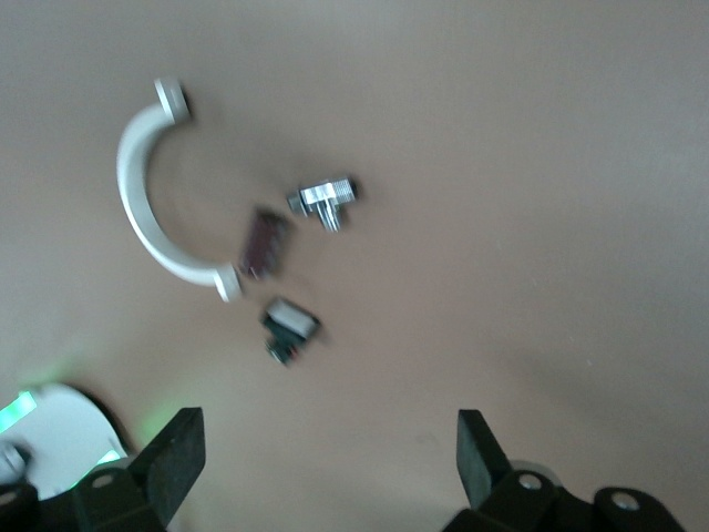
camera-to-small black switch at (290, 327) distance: 40.1 cm
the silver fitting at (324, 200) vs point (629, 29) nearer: point (629, 29)
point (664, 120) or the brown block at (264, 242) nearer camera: point (664, 120)
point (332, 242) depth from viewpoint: 38.9 cm
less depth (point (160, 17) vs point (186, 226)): point (160, 17)
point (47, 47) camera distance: 40.4 cm
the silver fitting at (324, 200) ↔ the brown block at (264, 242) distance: 7.0 cm
